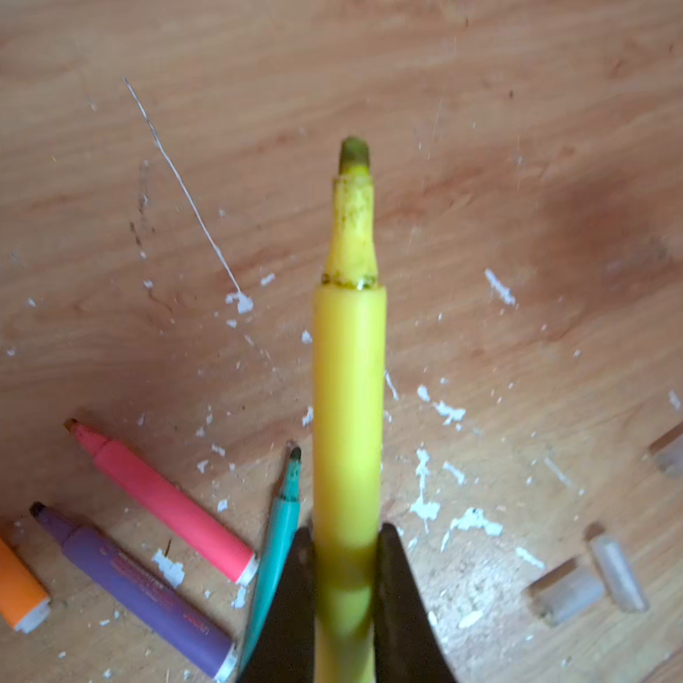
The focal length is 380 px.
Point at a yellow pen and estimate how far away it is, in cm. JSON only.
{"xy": [350, 300], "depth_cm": 6.9}
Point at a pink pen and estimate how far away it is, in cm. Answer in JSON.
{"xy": [168, 503], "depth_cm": 19.8}
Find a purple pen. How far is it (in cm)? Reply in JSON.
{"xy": [149, 599], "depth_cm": 18.6}
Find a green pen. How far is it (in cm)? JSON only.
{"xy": [286, 506], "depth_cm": 20.3}
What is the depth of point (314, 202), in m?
0.26
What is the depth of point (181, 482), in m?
0.21
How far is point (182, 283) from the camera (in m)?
0.24
